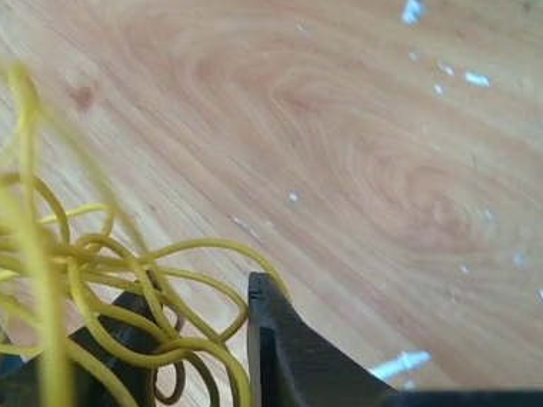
farther one between the spot at <260, 54> and the spot at <393, 319> - the spot at <260, 54>
the spot at <79, 394> distance from lens - 8 centimetres
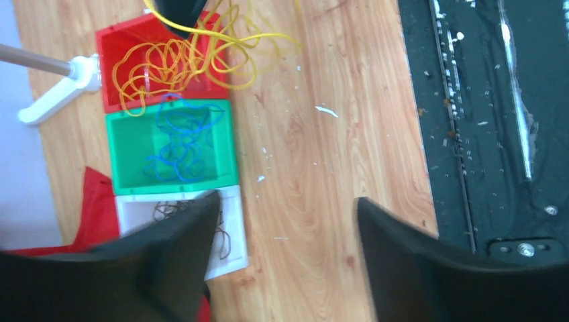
the spot at <413, 100> distance from lens - 36 centimetres
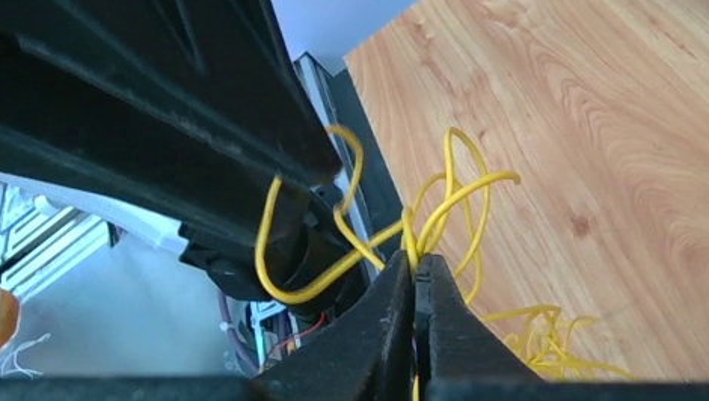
the spot at <492, 192> distance from lens - 50 centimetres
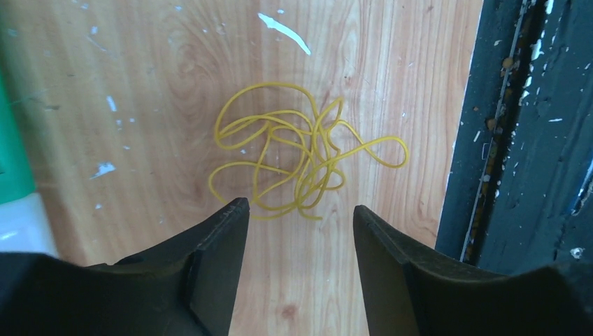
the spot at <89, 114> distance from lens - 17 centimetres
